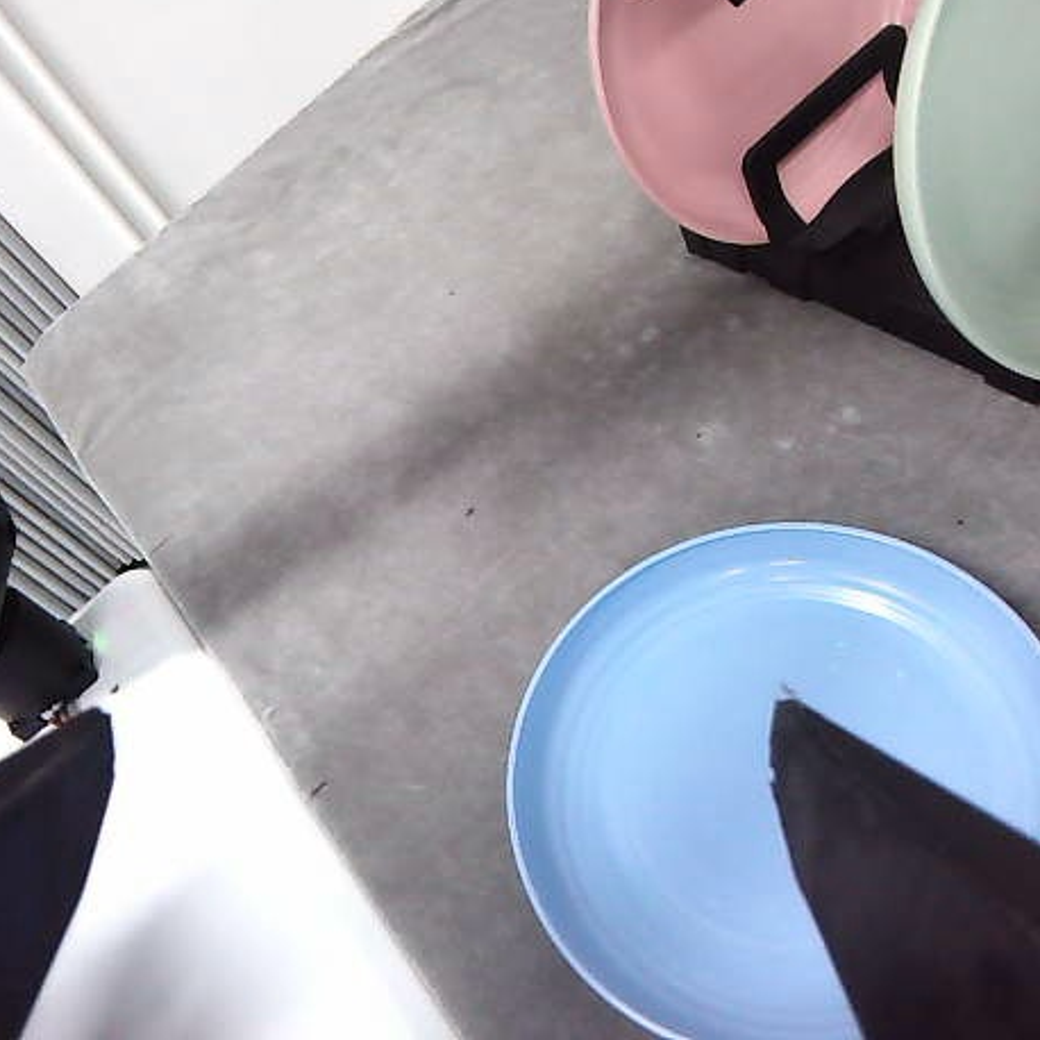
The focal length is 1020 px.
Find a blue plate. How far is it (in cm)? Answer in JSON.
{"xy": [643, 818], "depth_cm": 38.9}
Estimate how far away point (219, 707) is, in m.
0.531
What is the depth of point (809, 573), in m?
0.407
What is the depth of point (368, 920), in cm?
42.7
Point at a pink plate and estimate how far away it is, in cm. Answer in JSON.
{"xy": [700, 73], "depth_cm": 50.4}
